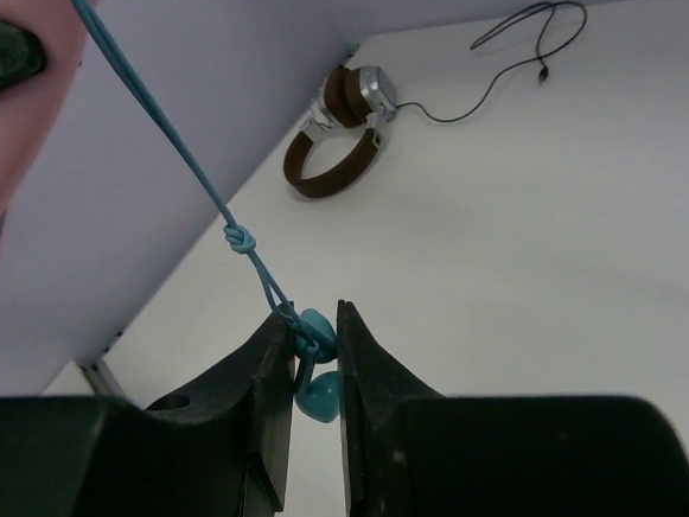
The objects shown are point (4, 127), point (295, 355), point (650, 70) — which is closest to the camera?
point (295, 355)

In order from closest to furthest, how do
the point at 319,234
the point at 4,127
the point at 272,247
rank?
1. the point at 4,127
2. the point at 319,234
3. the point at 272,247

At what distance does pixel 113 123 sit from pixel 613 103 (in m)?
0.63

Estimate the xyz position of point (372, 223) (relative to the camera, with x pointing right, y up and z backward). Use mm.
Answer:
(32, 39, -528)

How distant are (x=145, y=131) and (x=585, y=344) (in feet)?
2.10

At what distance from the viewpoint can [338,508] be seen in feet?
1.17

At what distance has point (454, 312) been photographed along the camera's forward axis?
0.41 metres

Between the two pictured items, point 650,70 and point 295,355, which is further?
point 650,70

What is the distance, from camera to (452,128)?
0.55m

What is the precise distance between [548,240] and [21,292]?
2.188 ft

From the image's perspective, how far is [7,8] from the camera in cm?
15.4

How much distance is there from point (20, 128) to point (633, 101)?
0.48 m

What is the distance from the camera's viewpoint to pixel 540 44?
56.0 cm

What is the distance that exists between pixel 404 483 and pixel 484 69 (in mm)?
635

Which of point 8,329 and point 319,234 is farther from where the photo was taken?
point 8,329

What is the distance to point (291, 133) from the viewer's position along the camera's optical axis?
76.7cm

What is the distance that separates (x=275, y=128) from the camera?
831 mm

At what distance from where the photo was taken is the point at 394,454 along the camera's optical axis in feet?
0.12

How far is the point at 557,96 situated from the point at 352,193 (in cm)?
24.9

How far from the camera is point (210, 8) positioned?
710 mm

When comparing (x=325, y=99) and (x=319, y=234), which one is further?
(x=325, y=99)

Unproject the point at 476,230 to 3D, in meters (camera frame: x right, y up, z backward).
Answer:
(0.124, 0.026, -0.445)

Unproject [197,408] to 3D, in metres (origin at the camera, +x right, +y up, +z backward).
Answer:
(-0.022, -0.023, -0.070)
